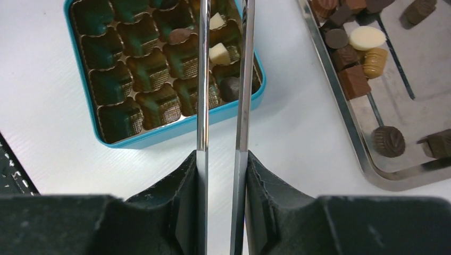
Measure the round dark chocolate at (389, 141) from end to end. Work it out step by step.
Physical span ≈ 3.4 cm
Edges: (389, 126), (389, 157)
Span in the image = 157 - 126 = 31 px
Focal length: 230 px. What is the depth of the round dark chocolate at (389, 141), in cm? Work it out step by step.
Distance from the camera = focal length × physical span / span in the image = 230 × 3.4 / 31 = 25.2 cm
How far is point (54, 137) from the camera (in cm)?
29.8
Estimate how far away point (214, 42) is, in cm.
26.6
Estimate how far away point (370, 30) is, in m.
0.258
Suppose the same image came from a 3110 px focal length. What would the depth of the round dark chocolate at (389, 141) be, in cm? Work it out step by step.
Distance from the camera = focal length × physical span / span in the image = 3110 × 3.4 / 31 = 341.1 cm
